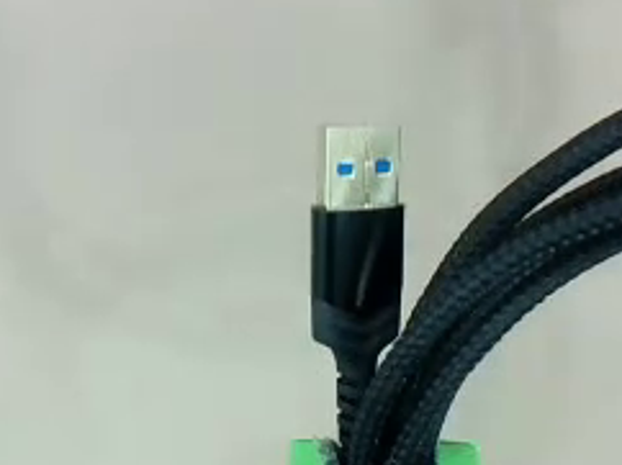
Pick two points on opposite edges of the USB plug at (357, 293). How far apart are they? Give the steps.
True size ≈ 4.2 cm
Edge pixels: (357, 127), (357, 402)
Size in pixels = 402 - 127 = 275 px
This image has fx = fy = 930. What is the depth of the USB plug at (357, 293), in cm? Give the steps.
Depth = focal length * true size / size in pixels = 930 * 4.2 / 275 = 14.2 cm
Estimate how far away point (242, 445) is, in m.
0.278
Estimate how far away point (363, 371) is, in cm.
14.3
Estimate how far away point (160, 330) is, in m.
0.263
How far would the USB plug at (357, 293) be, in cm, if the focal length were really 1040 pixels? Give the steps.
Depth = focal length * true size / size in pixels = 1040 * 4.2 / 275 = 15.9 cm
